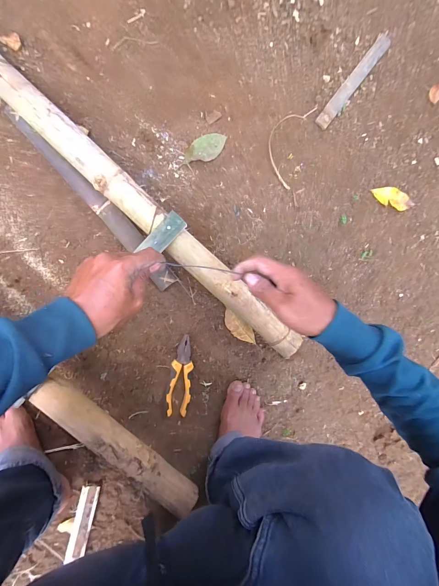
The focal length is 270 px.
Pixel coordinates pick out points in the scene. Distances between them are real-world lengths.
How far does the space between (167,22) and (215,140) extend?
0.681 ft

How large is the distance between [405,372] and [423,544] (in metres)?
0.144

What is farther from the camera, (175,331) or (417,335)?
(417,335)

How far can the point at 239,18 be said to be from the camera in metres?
0.504

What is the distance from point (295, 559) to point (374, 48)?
0.820 meters

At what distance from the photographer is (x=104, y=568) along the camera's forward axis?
34.9 cm

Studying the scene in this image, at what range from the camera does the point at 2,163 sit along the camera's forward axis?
48.1cm

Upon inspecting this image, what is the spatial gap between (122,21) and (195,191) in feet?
1.012

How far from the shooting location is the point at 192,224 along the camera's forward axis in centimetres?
54.9

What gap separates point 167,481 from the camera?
46.3cm

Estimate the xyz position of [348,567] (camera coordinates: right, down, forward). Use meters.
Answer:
(0.080, 0.170, 0.171)

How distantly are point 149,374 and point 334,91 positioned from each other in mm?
670

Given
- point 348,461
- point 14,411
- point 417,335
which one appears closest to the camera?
point 348,461

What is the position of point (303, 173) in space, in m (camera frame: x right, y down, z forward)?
(0.174, -0.248, 0.568)

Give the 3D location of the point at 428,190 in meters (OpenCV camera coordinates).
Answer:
(0.460, -0.226, 0.606)

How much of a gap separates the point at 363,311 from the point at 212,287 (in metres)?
0.357

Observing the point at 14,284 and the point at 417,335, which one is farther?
the point at 417,335

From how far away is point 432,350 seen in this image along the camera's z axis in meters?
0.622

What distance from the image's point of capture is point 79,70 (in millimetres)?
486

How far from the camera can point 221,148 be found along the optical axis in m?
0.538

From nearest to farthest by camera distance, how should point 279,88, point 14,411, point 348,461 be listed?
point 348,461 → point 14,411 → point 279,88

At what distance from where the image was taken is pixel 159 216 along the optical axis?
453mm

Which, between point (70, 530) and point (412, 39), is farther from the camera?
point (412, 39)
